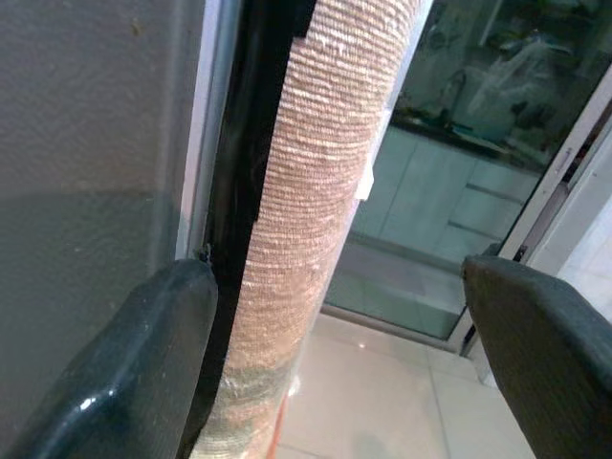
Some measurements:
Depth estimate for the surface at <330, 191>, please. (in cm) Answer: About 10.5cm
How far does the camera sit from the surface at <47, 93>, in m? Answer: About 0.087m
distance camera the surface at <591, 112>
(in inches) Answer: About 39.9in
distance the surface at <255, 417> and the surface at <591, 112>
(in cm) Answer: About 121.6cm
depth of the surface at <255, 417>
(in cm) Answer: About 15.9cm
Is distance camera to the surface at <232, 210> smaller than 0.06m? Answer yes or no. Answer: No
